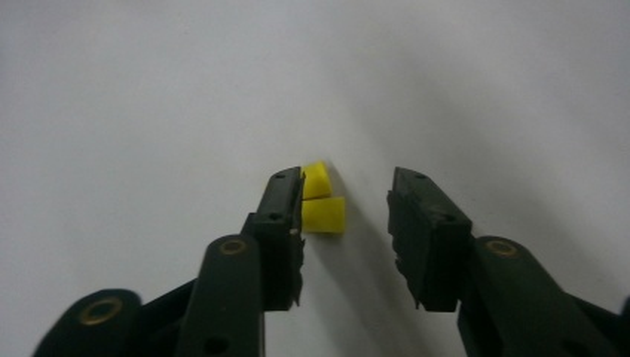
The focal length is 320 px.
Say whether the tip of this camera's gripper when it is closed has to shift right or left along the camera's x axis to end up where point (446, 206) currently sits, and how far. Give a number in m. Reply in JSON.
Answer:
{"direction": "right", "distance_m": 0.022}

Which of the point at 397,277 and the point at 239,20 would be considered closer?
the point at 397,277

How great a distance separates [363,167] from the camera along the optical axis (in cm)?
12.5

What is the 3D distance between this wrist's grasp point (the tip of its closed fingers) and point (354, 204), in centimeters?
1.2

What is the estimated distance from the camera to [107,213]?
136 millimetres

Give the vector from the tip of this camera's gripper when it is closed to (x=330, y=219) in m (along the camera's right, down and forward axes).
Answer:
(-0.003, 0.008, 0.003)

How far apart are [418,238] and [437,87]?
76 mm

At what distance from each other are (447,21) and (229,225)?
12.2cm

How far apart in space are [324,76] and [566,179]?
0.098 metres

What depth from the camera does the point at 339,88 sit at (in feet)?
0.439

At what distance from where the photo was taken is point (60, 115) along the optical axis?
5.93 inches

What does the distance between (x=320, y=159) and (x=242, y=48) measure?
6.4cm

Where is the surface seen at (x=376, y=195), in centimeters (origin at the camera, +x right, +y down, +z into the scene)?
(2.3, 0.7, 12.2)

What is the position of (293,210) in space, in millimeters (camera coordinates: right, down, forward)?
(-5, 8, 80)

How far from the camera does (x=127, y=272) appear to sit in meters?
0.129

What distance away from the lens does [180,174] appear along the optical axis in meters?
0.135

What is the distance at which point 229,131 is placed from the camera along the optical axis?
137 millimetres

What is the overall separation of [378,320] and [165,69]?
0.140m

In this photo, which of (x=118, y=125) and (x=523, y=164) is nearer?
(x=523, y=164)

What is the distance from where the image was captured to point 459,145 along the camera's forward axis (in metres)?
0.122

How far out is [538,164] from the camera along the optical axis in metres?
0.116

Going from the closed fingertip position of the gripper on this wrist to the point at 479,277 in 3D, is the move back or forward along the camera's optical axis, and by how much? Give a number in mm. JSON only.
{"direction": "back", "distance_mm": 49}

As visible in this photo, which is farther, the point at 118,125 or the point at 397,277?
the point at 118,125

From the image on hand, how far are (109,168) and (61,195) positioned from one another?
0.024 metres

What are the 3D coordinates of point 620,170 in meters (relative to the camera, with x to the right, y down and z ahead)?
(0.107, -0.003, 0.112)
